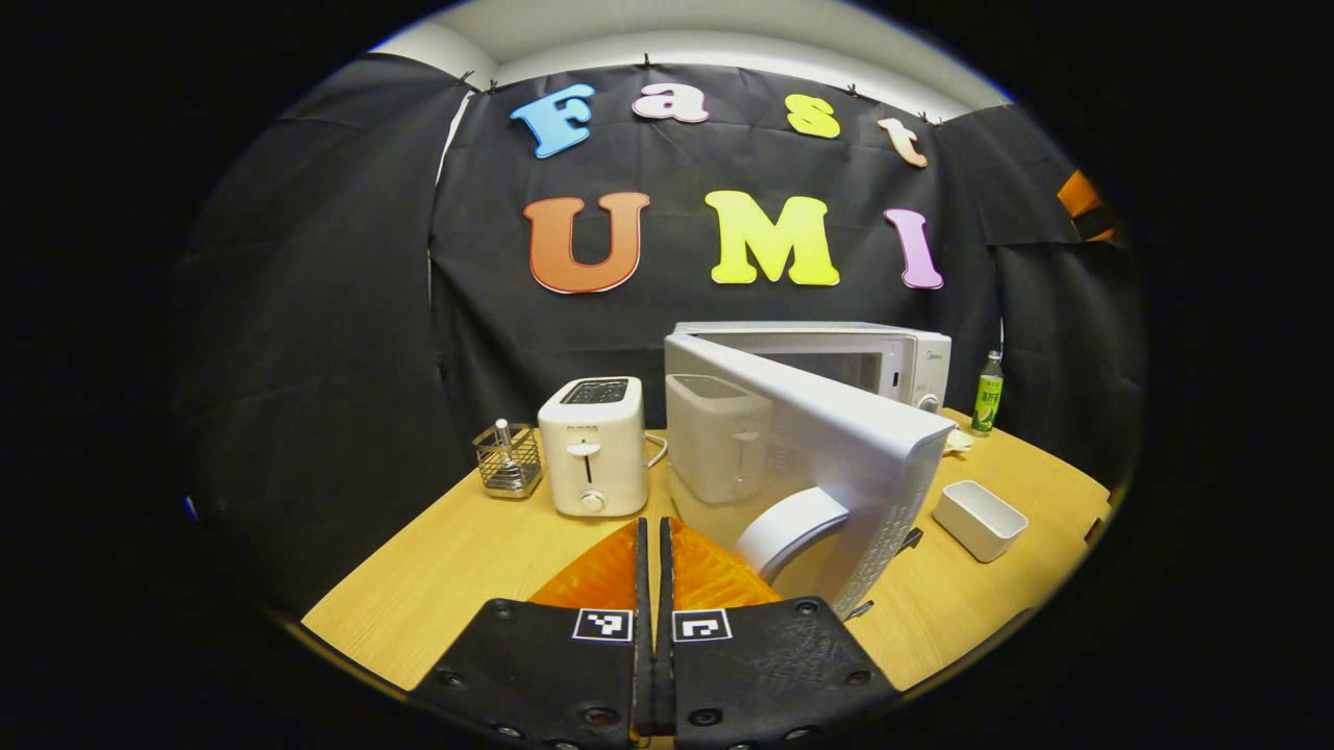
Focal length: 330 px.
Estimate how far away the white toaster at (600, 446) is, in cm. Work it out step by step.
Physical size ≈ 11.2 cm
Edges: (544, 450), (642, 444)
Apparent size = √((642 − 544)² + (450 − 444)²) = 98 px
Depth = focal length × physical size / apparent size = 330 × 11.2 / 98 = 37.7 cm
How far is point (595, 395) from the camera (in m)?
0.425
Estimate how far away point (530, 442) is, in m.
0.442
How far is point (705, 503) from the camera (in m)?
0.268
